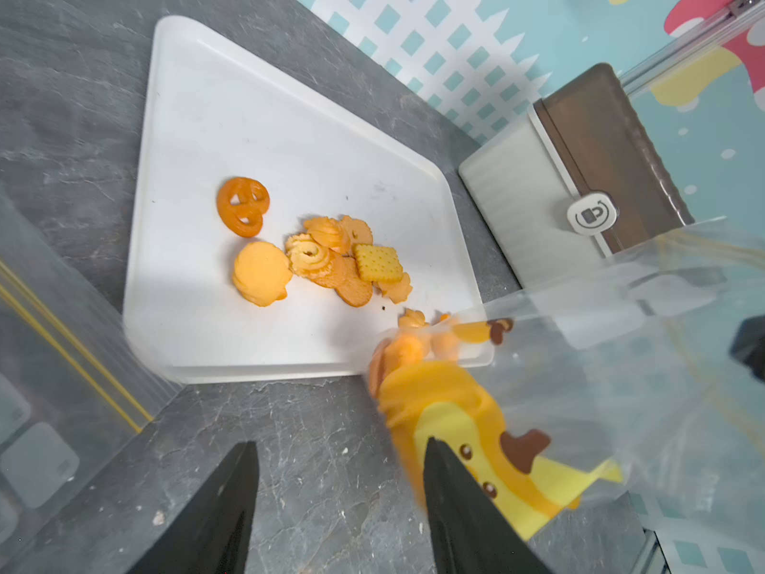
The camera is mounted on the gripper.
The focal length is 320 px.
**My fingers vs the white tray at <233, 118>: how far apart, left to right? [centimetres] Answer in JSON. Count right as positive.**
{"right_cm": -8.5}

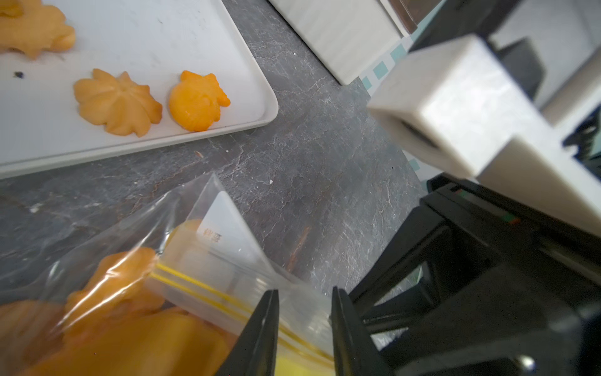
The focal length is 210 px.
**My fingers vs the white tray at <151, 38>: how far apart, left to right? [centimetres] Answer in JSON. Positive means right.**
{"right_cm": -12.4}

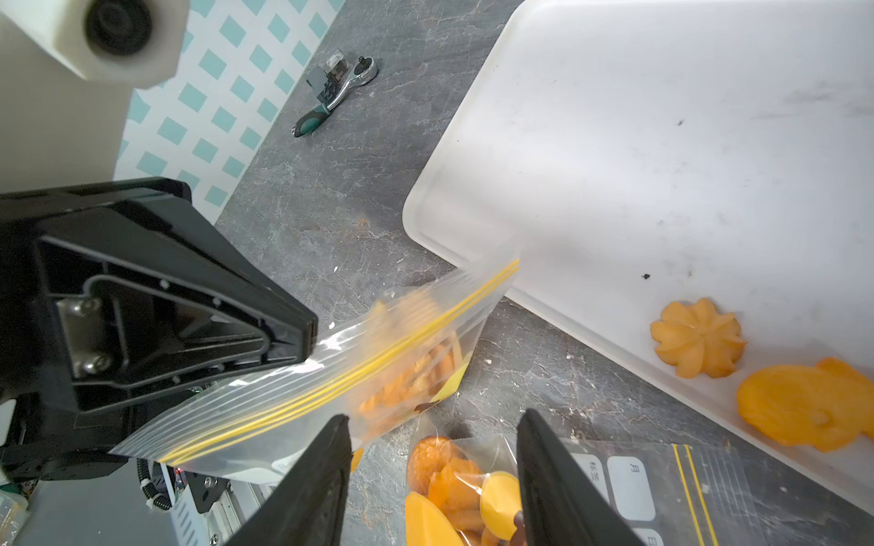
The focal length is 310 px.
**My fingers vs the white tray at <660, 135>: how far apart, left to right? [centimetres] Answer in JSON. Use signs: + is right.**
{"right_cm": 16.9}

